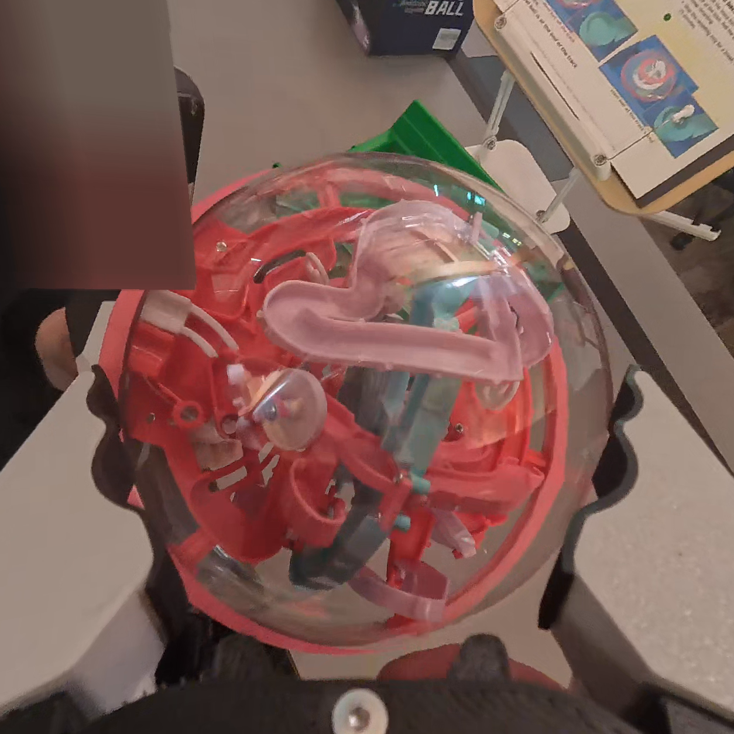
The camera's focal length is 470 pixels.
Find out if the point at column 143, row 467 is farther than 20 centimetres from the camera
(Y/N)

N

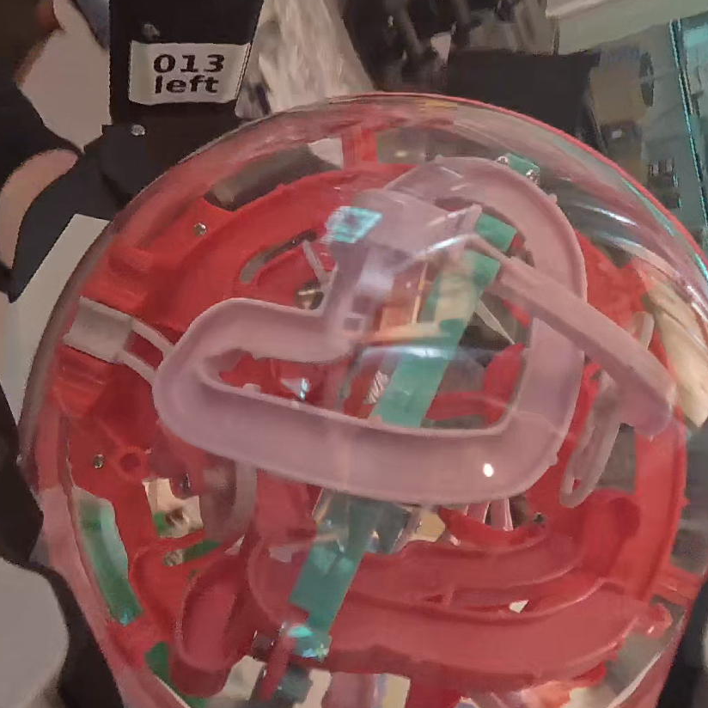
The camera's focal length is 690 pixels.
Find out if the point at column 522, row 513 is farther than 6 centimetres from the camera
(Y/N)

Y

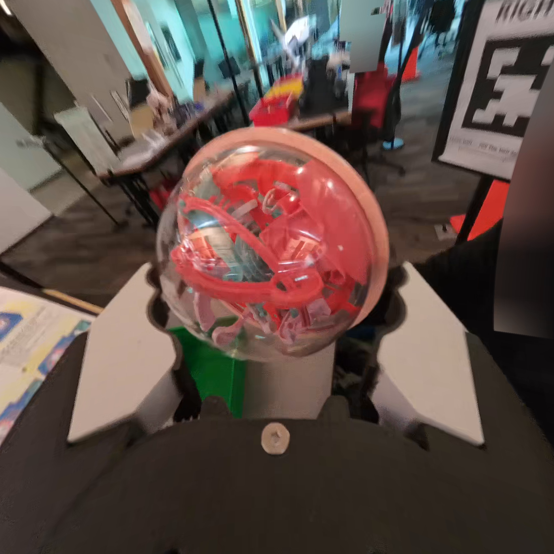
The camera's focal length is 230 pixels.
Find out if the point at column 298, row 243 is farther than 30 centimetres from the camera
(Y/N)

N

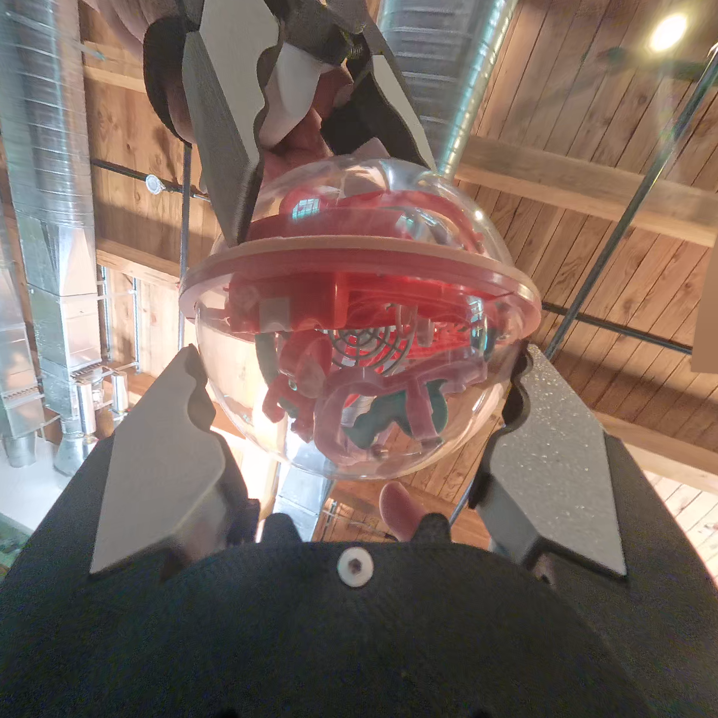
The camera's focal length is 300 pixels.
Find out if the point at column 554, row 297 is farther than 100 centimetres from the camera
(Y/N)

Y

